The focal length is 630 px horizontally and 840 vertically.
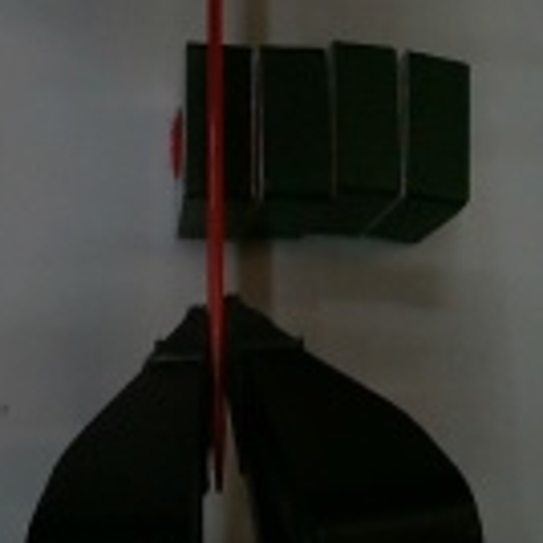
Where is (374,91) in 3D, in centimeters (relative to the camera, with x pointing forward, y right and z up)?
(18.4, 2.9, 3.9)

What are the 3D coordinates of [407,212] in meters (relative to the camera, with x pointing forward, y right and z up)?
(0.196, 0.041, 0.014)

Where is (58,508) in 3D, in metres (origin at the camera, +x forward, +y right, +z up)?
(0.072, -0.025, -0.021)

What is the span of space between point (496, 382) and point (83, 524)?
189mm

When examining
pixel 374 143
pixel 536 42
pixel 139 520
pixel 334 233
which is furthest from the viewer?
pixel 536 42

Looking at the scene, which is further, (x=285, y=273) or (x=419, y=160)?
(x=285, y=273)

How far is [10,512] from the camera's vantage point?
192mm

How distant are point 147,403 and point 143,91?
0.461 feet

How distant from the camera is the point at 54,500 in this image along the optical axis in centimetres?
7.3

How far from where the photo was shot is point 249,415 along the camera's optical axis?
11.0 cm

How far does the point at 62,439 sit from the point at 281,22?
0.14 metres

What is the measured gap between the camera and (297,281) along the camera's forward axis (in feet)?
0.72

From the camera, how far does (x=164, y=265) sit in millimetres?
212

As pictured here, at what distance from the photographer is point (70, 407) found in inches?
7.87

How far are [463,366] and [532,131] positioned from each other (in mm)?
73

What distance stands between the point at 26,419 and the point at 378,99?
133 mm

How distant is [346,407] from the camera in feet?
0.31

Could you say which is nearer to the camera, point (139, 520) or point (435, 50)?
point (139, 520)

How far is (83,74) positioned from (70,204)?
3.5 centimetres

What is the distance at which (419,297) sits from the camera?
22.9 cm

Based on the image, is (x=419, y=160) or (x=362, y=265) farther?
(x=362, y=265)

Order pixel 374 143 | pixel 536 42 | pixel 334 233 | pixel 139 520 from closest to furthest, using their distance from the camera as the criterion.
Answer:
pixel 139 520 → pixel 374 143 → pixel 334 233 → pixel 536 42

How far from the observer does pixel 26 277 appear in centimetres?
20.2
